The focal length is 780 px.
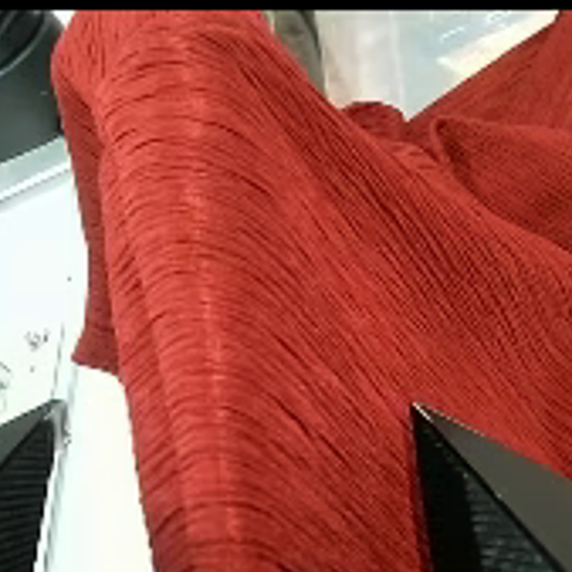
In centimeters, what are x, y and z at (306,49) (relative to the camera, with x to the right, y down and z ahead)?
(1.6, -19.0, 63.9)

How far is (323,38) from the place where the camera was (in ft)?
2.122

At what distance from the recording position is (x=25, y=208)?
645 mm

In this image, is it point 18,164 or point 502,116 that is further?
point 18,164

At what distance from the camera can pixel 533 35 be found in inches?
20.18

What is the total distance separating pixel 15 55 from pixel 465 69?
37.2 cm

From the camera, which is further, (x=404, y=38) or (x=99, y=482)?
(x=404, y=38)

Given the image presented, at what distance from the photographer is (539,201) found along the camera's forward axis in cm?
41.4

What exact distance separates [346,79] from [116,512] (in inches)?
14.14

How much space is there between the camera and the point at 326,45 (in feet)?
2.090

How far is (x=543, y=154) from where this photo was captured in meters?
0.426

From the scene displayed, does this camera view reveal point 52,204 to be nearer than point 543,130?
No

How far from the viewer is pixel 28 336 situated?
0.534m

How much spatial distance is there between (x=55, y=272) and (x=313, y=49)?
0.894 feet

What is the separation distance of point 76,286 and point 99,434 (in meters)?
0.139

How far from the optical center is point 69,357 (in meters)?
0.505

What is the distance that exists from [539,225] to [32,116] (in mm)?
458

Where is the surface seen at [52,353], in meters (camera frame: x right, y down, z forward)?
(-0.157, 0.045, 0.511)

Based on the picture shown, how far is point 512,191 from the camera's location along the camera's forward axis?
0.423m

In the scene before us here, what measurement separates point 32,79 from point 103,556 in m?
0.438

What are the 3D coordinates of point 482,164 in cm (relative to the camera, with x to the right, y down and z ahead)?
(10.7, -6.6, 43.9)
